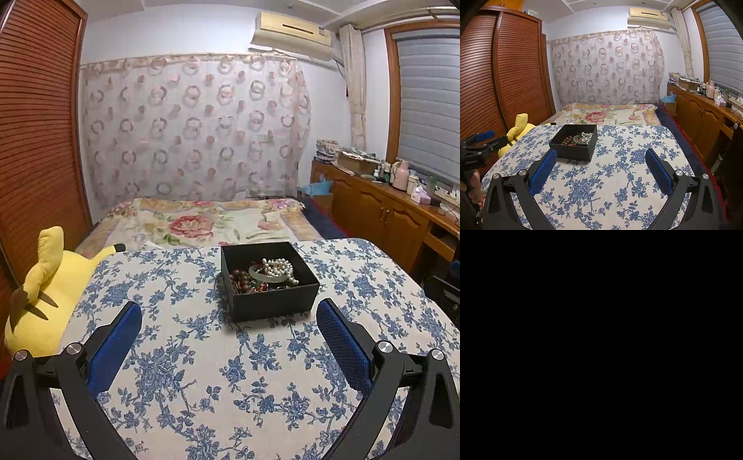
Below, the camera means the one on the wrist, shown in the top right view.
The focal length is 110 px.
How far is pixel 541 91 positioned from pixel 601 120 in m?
0.855

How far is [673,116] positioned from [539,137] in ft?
6.470

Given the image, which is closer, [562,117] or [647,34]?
[562,117]

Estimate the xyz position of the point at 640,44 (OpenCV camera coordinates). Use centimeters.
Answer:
(74.9, -144.5, 163.9)

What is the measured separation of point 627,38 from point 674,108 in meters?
1.572

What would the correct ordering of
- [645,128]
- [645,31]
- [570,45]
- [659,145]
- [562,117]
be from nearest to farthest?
[659,145], [645,128], [562,117], [645,31], [570,45]

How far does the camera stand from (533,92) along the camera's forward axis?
1071 mm

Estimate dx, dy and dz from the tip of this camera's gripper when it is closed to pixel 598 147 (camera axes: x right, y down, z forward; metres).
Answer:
(-0.011, 0.058, 0.236)

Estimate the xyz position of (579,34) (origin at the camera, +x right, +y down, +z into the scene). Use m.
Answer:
(-0.448, -1.719, 1.704)

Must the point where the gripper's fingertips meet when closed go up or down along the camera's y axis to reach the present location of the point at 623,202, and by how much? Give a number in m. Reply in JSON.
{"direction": "down", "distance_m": 0.139}

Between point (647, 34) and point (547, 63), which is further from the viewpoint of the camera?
point (547, 63)

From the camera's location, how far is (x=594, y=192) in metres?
0.210

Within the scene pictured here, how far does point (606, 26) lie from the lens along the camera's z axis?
1577 millimetres

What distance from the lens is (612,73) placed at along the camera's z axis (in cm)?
199.0

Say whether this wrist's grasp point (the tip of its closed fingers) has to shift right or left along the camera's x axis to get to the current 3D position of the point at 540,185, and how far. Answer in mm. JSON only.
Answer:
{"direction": "left", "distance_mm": 51}

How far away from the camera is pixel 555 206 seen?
16.9cm

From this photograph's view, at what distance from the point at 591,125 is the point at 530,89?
1049 mm

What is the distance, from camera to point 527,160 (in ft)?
1.000

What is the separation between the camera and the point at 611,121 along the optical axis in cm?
113.3

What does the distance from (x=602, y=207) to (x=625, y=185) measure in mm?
78

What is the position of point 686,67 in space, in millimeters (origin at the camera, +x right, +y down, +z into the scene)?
(1584, -964, 1387)

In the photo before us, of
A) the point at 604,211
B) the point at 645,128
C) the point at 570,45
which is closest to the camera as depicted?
the point at 604,211

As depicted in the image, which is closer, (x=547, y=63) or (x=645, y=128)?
(x=645, y=128)

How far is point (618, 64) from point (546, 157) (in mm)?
2153

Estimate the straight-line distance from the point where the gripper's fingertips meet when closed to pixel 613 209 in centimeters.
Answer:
15.5

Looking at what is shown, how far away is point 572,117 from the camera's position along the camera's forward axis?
50.49 inches

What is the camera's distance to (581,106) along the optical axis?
1.533 metres
